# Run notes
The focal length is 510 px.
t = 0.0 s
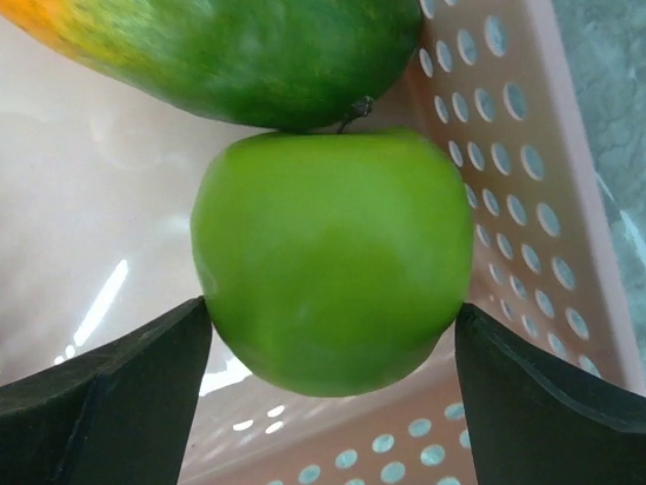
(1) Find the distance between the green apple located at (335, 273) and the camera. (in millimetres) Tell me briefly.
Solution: 116 mm.
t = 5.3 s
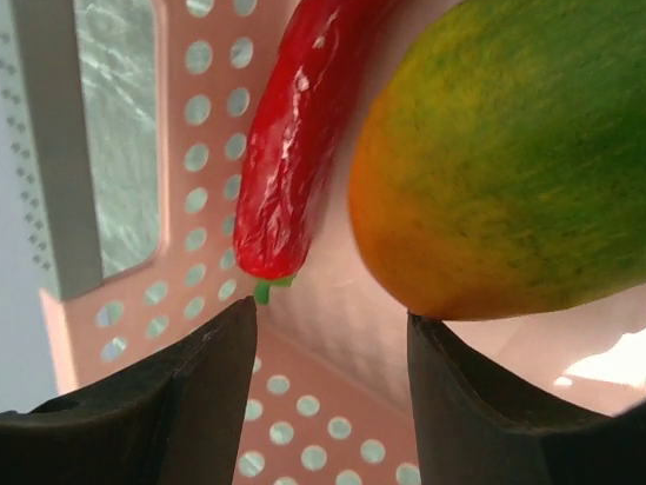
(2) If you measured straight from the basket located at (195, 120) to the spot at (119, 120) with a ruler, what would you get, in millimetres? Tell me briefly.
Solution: Close to 103 mm.
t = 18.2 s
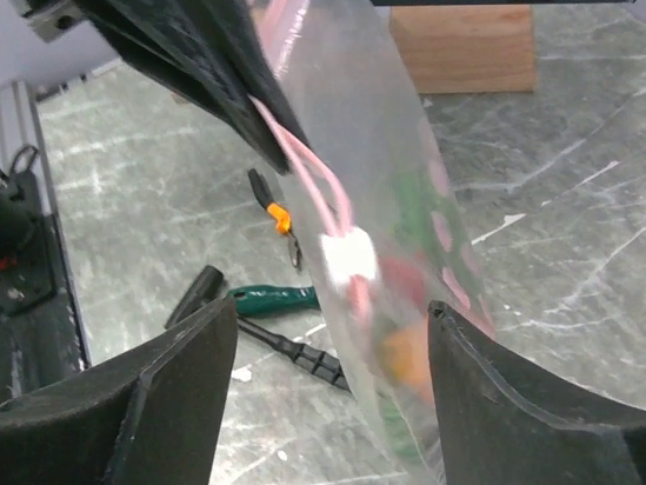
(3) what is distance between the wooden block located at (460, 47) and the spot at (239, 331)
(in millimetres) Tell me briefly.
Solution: 410 mm
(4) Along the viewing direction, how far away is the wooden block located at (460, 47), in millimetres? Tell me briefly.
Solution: I'd estimate 595 mm.
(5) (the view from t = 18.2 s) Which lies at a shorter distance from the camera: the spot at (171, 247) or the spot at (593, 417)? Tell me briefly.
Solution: The closer one is the spot at (593, 417).
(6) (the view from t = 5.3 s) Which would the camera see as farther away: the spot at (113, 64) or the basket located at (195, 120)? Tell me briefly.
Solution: The spot at (113, 64), I'd say.
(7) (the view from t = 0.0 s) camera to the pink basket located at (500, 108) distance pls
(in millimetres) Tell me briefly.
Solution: 124 mm from the camera.
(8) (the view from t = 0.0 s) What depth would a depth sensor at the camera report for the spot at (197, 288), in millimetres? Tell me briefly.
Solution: Around 188 mm.
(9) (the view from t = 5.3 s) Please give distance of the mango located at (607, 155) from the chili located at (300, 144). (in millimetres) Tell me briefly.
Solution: Best guess: 90 mm.
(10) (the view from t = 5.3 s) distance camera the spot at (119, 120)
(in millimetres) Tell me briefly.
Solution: That's 241 mm.
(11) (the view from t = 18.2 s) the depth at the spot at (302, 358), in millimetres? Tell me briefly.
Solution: 450 mm, roughly.
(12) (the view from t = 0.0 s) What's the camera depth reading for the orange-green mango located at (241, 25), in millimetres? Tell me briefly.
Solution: The orange-green mango located at (241, 25) sits about 114 mm away.
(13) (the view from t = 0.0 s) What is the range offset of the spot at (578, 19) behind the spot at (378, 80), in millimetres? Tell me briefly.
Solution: The spot at (578, 19) is farther by 47 mm.
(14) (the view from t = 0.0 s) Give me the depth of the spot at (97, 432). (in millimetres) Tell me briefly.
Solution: 85 mm, roughly.
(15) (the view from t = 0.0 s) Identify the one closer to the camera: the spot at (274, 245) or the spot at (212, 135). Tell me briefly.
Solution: The spot at (274, 245) is in front.
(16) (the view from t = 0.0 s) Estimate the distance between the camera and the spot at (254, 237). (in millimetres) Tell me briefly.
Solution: Depth: 119 mm.
